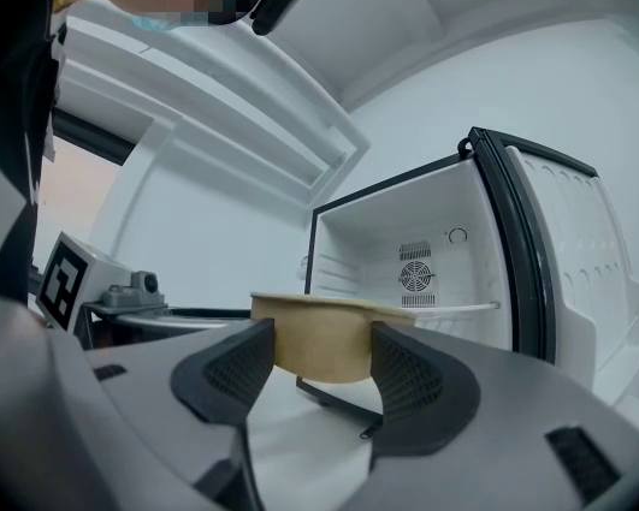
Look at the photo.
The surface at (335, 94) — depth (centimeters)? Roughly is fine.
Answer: approx. 145 centimeters
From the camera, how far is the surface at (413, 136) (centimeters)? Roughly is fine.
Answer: approx. 74 centimeters
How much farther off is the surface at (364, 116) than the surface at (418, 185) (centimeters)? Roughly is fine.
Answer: approx. 76 centimeters
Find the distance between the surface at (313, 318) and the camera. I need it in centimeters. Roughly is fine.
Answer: approx. 10 centimeters
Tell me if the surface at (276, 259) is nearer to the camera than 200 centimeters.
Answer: yep
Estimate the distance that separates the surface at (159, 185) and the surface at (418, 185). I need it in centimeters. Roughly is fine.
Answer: approx. 101 centimeters
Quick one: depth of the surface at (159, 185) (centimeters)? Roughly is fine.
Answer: approx. 64 centimeters
